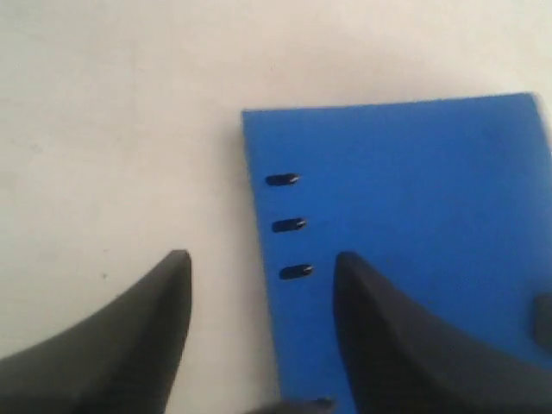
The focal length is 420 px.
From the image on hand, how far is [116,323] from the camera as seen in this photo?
7.7 cm

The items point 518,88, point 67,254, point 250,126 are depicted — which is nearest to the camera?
point 67,254

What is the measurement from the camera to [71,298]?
15.0 centimetres

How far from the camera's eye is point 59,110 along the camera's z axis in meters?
0.160

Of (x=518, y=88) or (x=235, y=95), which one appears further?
(x=518, y=88)

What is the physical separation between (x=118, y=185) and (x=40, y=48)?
58 mm

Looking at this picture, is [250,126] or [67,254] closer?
[67,254]

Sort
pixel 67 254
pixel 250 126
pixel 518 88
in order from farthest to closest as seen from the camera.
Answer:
pixel 518 88
pixel 250 126
pixel 67 254

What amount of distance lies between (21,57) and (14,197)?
0.052m

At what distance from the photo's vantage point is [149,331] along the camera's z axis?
78 mm

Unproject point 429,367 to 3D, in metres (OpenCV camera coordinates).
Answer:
(0.023, 0.027, 0.063)

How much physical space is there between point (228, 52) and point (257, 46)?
0.016m

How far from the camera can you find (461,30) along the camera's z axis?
276 mm

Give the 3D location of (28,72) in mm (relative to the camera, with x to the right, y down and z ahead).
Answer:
(-90, -42, 158)

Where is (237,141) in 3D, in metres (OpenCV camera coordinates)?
(-0.017, -0.021, 0.191)

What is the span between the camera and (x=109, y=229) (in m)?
0.160

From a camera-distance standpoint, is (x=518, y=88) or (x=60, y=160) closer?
(x=60, y=160)

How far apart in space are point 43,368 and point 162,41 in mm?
154

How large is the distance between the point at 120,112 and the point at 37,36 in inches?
1.56

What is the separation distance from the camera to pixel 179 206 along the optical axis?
17.3 cm

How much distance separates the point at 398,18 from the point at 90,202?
0.655ft

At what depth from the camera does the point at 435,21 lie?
266mm

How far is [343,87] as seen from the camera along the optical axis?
224 millimetres
